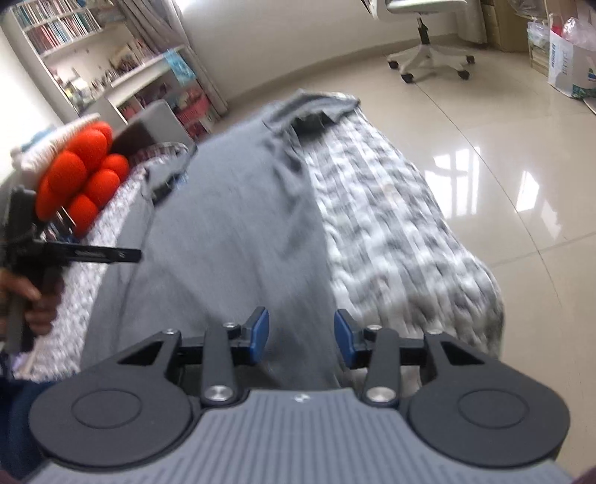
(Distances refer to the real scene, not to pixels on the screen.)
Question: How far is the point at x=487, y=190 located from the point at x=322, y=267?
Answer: Roughly 738 mm in a straight line.

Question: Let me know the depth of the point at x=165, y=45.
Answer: It's 1541 mm away.

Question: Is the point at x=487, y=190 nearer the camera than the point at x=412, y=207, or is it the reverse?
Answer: Pretty sure it's the point at x=412, y=207.

